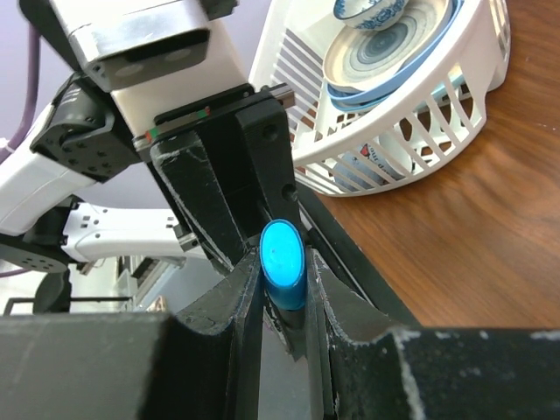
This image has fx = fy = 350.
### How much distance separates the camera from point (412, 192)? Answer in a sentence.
In this image, the depth of point (412, 192) is roughly 0.434 meters.

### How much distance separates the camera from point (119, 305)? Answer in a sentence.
In this image, the depth of point (119, 305) is roughly 2.601 meters.

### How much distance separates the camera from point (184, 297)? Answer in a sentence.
In this image, the depth of point (184, 297) is roughly 0.704 meters.

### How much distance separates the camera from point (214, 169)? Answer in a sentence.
In this image, the depth of point (214, 169) is roughly 0.172 meters.

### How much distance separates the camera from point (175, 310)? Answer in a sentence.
In this image, the depth of point (175, 310) is roughly 0.707 meters.

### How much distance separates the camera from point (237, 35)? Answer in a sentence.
In this image, the depth of point (237, 35) is roughly 0.581 meters.

